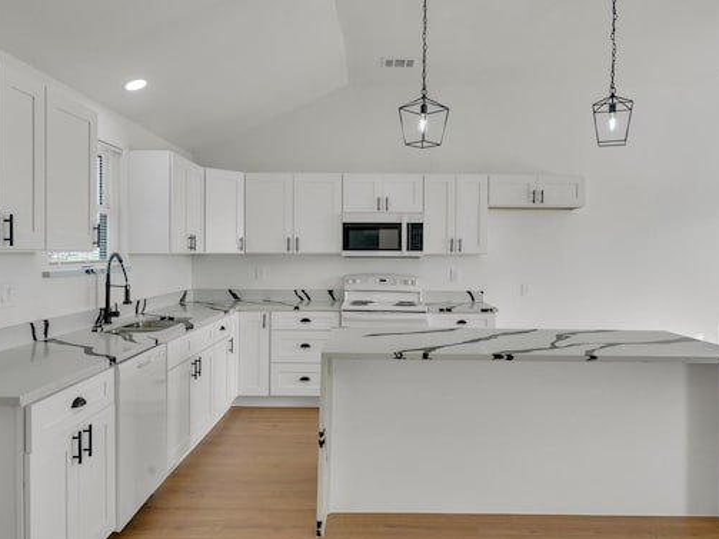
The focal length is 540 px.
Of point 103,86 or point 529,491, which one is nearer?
point 529,491

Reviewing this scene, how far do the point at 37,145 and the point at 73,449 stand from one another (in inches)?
49.4

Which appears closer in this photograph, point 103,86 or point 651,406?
point 651,406

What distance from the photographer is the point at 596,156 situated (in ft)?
16.8

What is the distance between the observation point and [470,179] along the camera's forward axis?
485 cm

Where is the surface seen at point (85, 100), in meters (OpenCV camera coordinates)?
(-1.70, -1.05, 3.34)

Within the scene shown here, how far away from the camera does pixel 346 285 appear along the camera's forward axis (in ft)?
16.8

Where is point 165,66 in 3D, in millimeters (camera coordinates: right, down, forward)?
(-1240, -1297, 3424)

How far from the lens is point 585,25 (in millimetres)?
3699

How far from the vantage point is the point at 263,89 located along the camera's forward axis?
177 inches

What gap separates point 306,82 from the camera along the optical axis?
4697mm

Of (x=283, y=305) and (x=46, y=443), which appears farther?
(x=283, y=305)

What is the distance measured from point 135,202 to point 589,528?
3.50 m

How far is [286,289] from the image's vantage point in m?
5.29

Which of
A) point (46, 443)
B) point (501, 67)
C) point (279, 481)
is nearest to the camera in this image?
point (46, 443)

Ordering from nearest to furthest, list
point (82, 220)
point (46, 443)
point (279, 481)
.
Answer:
point (46, 443), point (82, 220), point (279, 481)

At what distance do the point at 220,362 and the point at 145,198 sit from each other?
4.46ft

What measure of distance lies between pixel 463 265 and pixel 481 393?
253cm

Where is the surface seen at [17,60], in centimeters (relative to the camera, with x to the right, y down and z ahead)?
(-169, -104, 268)

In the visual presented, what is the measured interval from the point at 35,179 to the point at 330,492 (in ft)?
6.72

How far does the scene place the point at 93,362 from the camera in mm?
2348

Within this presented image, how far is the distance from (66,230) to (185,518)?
1576 millimetres

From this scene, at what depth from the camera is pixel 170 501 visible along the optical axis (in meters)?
3.03
